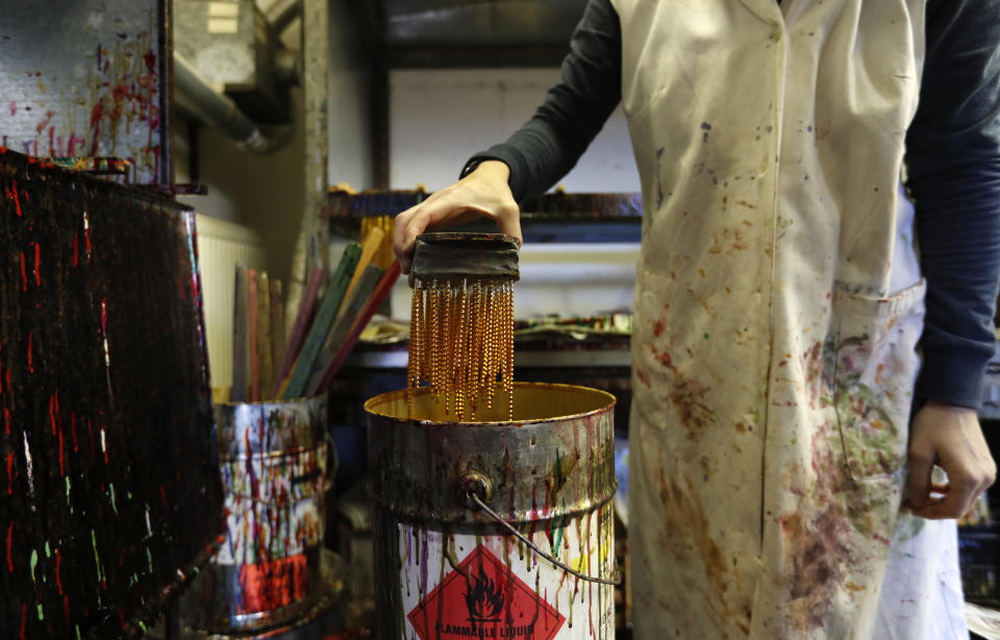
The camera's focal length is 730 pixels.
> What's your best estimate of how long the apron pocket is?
roughly 0.21 meters
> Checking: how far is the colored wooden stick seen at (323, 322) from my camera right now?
roughly 1.27 meters
